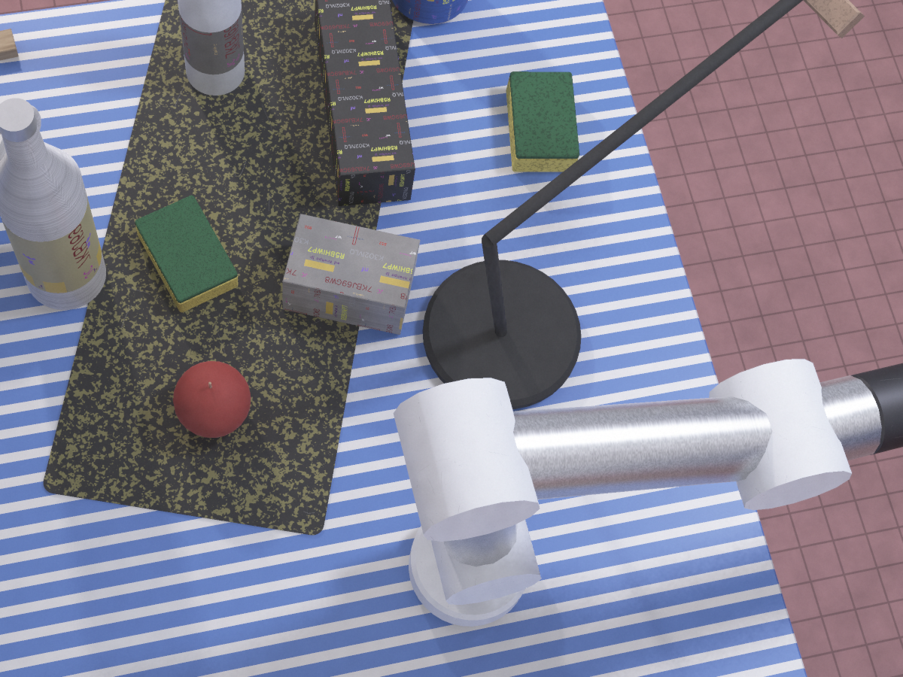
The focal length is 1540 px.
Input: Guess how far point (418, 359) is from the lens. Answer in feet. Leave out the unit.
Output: 5
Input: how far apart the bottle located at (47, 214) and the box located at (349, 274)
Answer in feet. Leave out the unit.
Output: 1
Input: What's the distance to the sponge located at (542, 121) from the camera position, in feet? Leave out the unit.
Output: 5
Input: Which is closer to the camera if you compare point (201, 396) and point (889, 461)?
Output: point (201, 396)
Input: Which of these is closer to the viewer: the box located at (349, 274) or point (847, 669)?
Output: box located at (349, 274)
